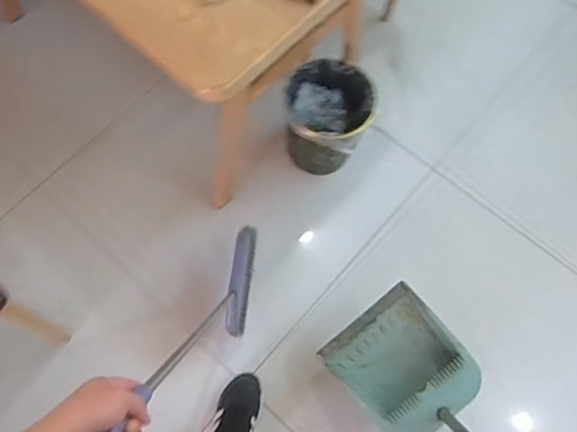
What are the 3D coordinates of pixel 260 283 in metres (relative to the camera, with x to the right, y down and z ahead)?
(-0.076, 0.176, 1.419)

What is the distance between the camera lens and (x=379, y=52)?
65.29 inches

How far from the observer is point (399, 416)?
3.733ft

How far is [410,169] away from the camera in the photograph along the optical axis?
152.0 cm

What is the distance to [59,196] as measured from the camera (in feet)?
4.62

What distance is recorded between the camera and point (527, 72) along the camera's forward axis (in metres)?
1.85

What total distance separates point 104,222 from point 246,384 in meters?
0.55

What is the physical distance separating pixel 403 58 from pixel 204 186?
0.93 metres

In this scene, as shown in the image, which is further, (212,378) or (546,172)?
(546,172)

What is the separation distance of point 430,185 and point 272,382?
670 millimetres

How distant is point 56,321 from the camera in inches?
51.34

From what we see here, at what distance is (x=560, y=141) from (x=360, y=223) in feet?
2.35

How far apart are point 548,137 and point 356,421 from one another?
104.4cm

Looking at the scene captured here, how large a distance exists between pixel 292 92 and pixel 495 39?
3.147 feet

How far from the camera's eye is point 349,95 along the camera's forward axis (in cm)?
139.0

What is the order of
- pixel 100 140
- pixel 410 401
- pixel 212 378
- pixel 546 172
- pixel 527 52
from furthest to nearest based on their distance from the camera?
1. pixel 527 52
2. pixel 546 172
3. pixel 100 140
4. pixel 212 378
5. pixel 410 401

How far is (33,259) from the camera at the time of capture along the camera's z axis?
134.8 centimetres

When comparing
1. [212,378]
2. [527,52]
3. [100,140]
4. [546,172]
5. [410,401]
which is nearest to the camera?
[410,401]

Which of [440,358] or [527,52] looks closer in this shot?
[440,358]

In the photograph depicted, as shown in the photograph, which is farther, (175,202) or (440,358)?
(175,202)

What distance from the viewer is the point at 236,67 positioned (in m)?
0.82

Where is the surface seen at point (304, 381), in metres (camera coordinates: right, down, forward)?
(0.035, 0.401, 1.327)

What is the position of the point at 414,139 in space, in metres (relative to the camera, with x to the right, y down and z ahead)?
(0.358, -0.220, 1.582)
